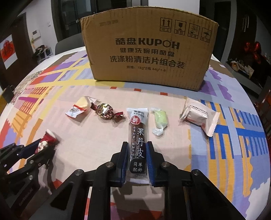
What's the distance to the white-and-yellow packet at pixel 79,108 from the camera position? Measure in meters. approximately 0.160 meters
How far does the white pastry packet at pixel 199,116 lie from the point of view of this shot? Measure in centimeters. approximately 12.4 centimeters
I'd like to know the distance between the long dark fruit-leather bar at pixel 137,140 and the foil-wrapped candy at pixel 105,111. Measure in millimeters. approximately 66 millimeters
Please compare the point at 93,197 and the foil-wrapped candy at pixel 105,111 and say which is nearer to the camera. the point at 93,197
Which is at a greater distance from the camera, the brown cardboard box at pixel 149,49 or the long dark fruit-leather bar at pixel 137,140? the brown cardboard box
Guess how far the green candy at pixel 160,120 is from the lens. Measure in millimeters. approximately 142 millimeters
